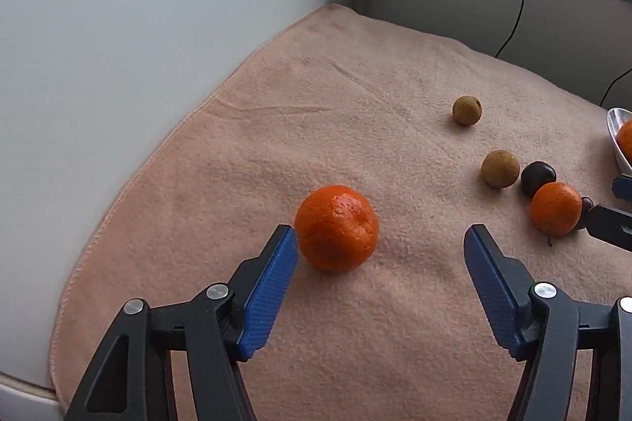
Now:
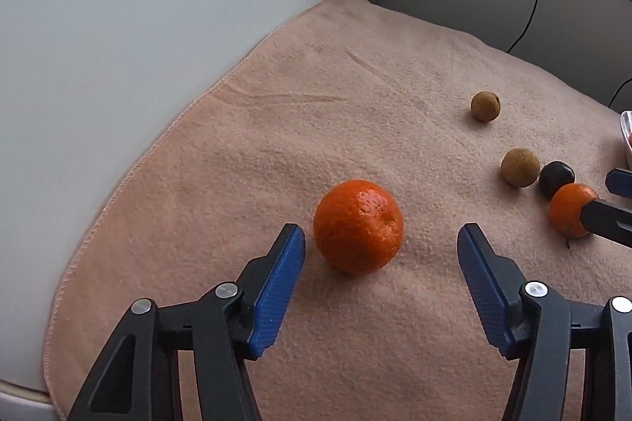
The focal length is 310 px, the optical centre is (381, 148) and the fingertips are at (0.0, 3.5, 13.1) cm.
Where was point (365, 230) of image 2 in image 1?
[339, 230]
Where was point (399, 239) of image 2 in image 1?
[374, 239]
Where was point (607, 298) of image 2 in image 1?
[606, 298]
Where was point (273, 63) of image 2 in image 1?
[262, 77]
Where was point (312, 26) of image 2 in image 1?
[299, 40]
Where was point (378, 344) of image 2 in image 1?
[356, 337]
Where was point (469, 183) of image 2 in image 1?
[448, 186]
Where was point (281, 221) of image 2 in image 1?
[268, 224]
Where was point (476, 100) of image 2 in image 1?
[457, 105]
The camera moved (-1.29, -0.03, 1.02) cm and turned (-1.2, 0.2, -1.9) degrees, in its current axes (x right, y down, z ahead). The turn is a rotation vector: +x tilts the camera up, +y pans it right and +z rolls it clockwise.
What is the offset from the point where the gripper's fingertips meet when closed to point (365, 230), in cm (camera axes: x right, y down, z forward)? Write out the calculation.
In image 1: (339, 230)
Lens distortion: small
Without the rotation = (339, 230) rotated by (1.2, -0.2, 1.9) degrees = (336, 222)
Parallax in x = 336 - 365 = -29 px
Pixels from centre = 336 - 381 = -45 px
Depth = (focal length * move right - pixels from centre * move ahead) / parallax = (310 * (-1.29) - (-45) * 1.02) / (-29) = (-399.9 - (-45.9)) / (-29) = -354 / (-29) = 12.2 cm
Right of the camera = (x - centre x) * depth / focal length = (365 - 381) * 12.2 / 310 = -0.6 cm
Down from the camera = (y - centre y) * depth / focal length = (230 - 148) * 12.2 / 310 = 3.2 cm
Offset = (right, down, depth) - fingertips = (-0.6, 3.2, 12.2) - (0.0, 3.5, 13.1) = (-0.6, -0.3, -0.9) cm
If I closed now, would that point be between the fingertips? yes
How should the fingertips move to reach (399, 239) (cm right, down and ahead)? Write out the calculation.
In image 1: (374, 239)
Lens distortion: small
Without the rotation = (374, 239) rotated by (1.2, -0.2, 1.9) degrees = (370, 232)
Parallax in x = 370 - 399 = -29 px
Pixels from centre = 370 - 381 = -11 px
Depth = (focal length * move right - pixels from centre * move ahead) / parallax = (310 * (-1.29) - (-11) * 1.02) / (-29) = (-399.9 - (-11.22)) / (-29) = -388.68 / (-29) = 13.4 cm
Right of the camera: about 0.8 cm
Down from the camera: about 4.1 cm
Offset = (right, down, depth) - fingertips = (0.8, 4.1, 13.4) - (0.0, 3.5, 13.1) = (0.8, 0.6, 0.3) cm
If I closed now, would that point be between the fingertips? yes
